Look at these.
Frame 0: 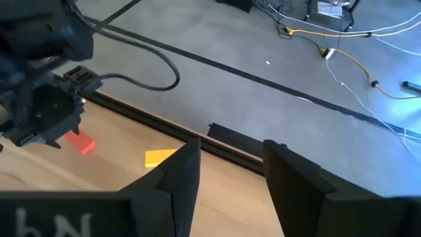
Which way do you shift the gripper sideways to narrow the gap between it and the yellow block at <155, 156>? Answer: left
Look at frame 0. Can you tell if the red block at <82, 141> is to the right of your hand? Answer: no
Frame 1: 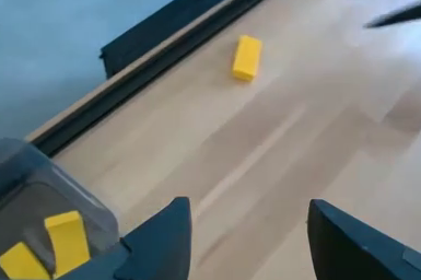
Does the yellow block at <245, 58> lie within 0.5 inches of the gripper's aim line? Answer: no
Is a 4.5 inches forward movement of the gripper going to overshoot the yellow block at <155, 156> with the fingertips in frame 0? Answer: no
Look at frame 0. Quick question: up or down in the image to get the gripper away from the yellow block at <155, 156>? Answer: up
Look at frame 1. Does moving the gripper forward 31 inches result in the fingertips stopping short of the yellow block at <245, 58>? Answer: no
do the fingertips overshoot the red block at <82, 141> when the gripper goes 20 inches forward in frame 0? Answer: yes
